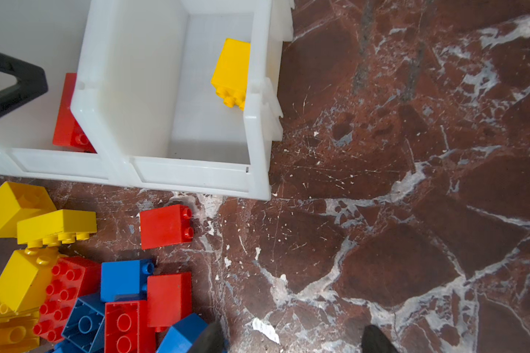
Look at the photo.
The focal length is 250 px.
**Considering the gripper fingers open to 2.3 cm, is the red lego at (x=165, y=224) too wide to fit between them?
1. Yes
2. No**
1

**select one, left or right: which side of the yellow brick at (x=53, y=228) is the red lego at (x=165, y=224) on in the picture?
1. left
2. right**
2

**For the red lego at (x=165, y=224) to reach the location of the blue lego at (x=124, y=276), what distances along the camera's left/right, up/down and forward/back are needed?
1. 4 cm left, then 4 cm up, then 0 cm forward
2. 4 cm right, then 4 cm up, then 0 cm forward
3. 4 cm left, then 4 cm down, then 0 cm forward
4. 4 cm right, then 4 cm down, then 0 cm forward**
3

